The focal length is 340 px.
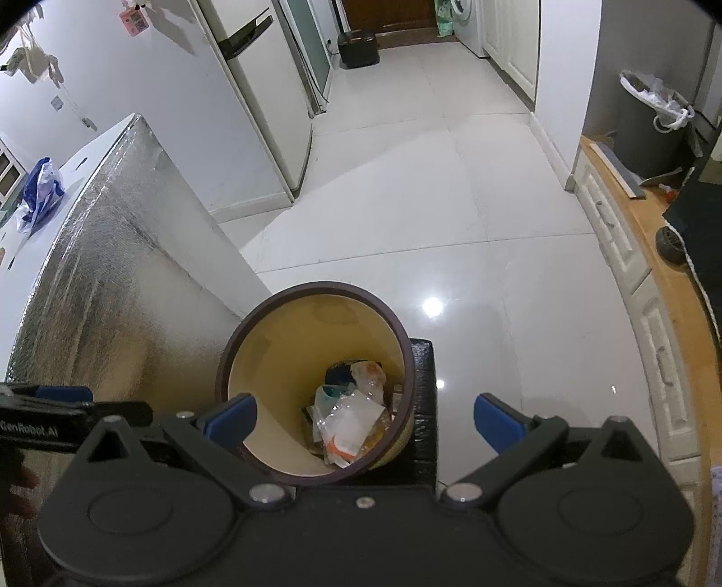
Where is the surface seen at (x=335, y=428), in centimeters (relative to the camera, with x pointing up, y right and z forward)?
(-16.6, -5.0, 47.1)

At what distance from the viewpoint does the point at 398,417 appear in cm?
32.5

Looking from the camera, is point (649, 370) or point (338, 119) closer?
point (649, 370)

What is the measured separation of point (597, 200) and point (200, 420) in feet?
3.787

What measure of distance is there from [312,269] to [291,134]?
1.934 ft

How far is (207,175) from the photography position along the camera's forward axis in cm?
106.8

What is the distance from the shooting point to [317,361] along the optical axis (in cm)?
54.5

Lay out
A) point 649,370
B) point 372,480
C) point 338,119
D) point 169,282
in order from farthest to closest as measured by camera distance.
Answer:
point 338,119 → point 649,370 → point 372,480 → point 169,282

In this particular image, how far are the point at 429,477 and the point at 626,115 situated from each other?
3.440 ft

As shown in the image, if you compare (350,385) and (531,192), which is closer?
(350,385)

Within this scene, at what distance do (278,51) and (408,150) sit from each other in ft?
2.301

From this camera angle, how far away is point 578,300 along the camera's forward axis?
2.776ft

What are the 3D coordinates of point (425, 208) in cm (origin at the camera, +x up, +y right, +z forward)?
(36.2, 19.3, 110.5)

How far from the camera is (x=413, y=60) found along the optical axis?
1.739 metres

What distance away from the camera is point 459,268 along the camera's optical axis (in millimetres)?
976

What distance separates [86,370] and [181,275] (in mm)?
214

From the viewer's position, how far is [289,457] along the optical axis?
0.440 meters

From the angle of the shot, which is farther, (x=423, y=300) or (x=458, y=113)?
(x=458, y=113)

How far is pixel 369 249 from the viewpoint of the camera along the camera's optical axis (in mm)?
1075

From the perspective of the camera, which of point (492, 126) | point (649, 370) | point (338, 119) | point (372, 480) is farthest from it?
point (338, 119)

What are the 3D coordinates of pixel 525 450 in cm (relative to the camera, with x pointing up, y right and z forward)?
(-3.3, 3.7, 6.9)

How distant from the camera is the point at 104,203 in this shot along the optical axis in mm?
294

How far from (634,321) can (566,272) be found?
0.875 feet
